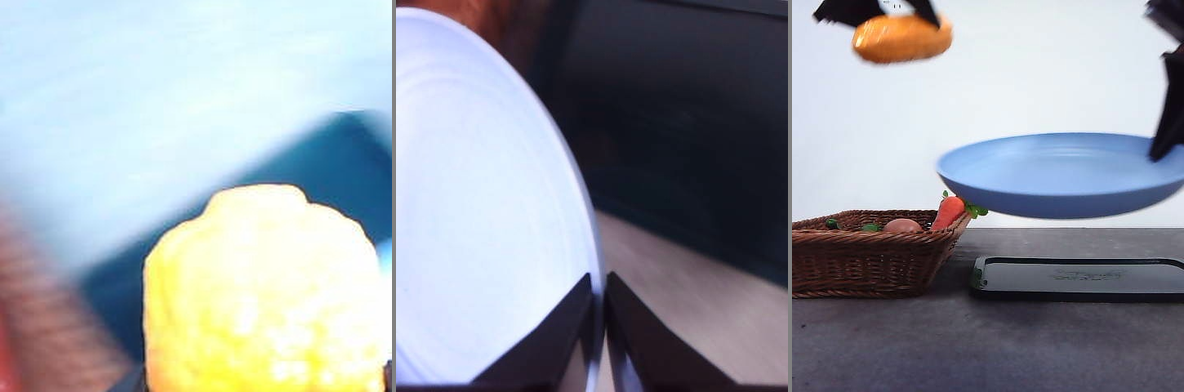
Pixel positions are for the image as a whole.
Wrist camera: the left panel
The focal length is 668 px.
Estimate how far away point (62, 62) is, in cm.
46.4
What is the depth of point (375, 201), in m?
0.489
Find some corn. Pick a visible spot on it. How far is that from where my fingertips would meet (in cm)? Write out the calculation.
Where the fingertips would meet: pixel (274, 381), depth ~ 12.3 cm
Corn: pixel (266, 375), depth ~ 8.9 cm
Ahead = object depth - fingertip depth = 8.9 - 12.3 = -3.4 cm
Right of the fingertips ~ -0.1 cm
Down from the fingertips ~ -0.9 cm
Distance = sqrt(ahead**2 + right**2 + down**2) = sqrt((-3.4)**2 + (-0.1)**2 + (-0.9)**2) = 3.5 cm
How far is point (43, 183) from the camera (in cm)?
42.1
